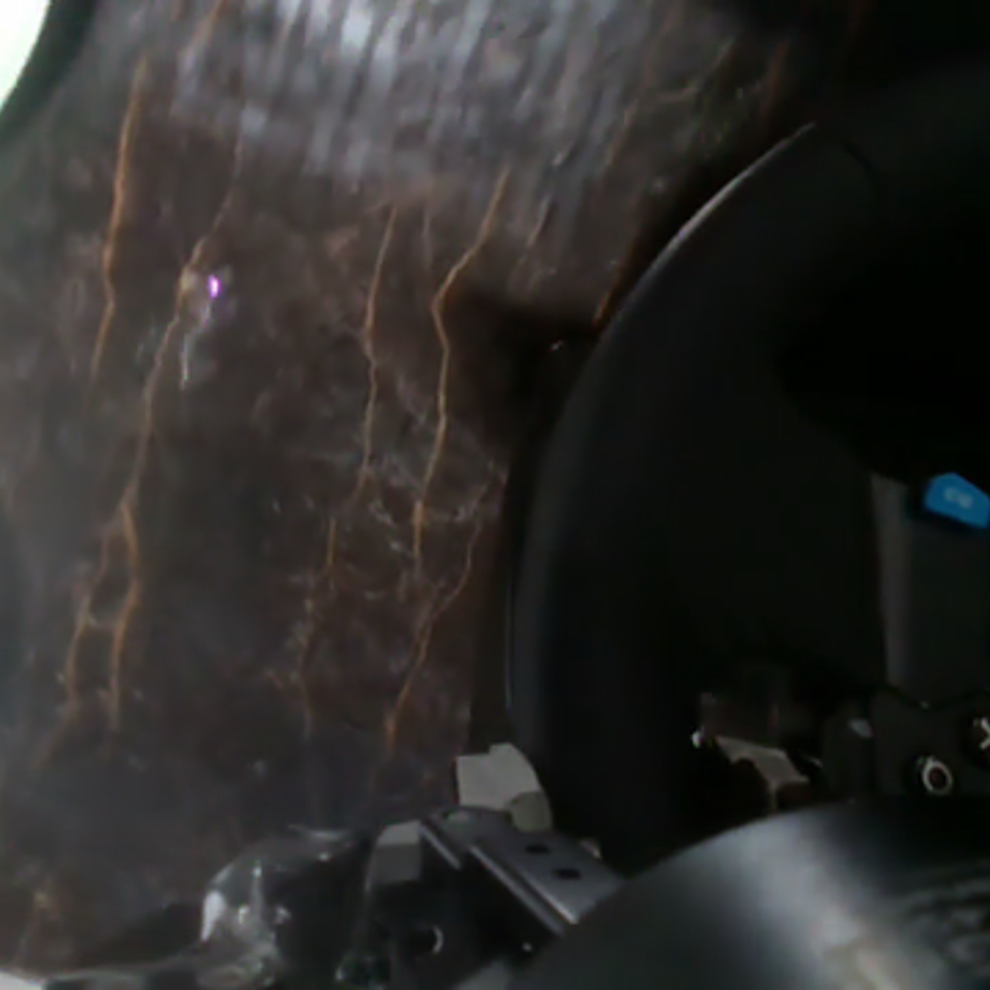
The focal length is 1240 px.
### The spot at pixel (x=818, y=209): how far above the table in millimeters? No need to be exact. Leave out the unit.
108

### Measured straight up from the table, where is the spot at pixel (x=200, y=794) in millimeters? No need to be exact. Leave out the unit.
0

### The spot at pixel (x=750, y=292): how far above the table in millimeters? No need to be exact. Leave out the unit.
114

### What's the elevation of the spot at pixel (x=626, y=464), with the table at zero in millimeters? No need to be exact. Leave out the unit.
135

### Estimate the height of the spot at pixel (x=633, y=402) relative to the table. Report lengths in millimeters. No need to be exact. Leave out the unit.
128

